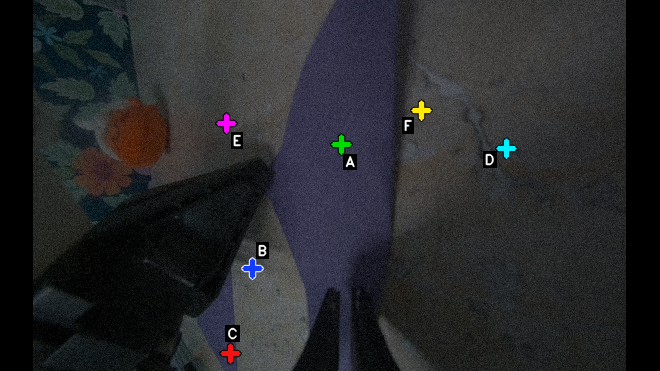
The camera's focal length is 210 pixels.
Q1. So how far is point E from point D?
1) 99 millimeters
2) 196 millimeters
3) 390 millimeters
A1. 2)

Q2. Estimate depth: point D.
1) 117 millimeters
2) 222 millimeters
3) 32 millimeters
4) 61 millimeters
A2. 4)

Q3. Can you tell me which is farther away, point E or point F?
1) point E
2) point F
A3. 1)

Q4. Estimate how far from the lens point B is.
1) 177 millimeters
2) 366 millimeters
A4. 1)

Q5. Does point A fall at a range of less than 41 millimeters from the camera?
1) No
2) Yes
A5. 1)

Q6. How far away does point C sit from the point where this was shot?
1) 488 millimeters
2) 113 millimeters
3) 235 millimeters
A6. 3)

